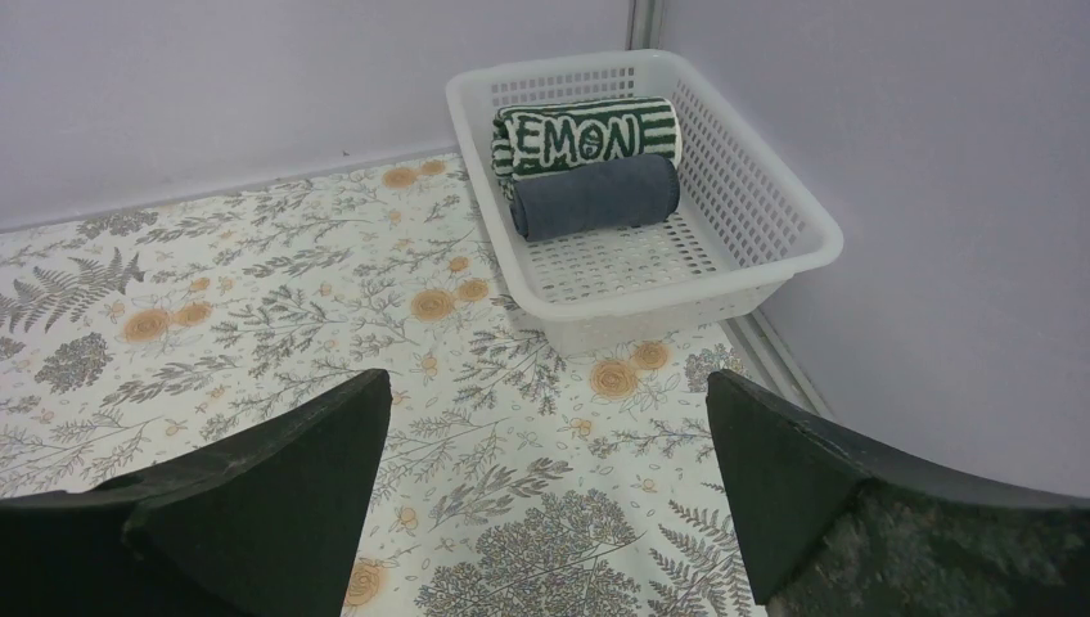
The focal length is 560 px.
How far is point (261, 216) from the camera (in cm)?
60.0
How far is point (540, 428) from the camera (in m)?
0.438
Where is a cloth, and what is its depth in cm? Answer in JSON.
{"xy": [270, 289], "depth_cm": 53.3}
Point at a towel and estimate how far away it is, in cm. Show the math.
Position in the image: (618, 193)
Endpoints: (512, 211), (678, 183)
Size in pixels = sqrt((678 - 512)^2 + (211 - 183)^2) = 168 px
Physical size ≈ 16.6 cm
Distance = focal length * physical size / size in pixels = 560 * 16.6 / 168 = 55.3 cm
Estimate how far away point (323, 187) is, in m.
0.631
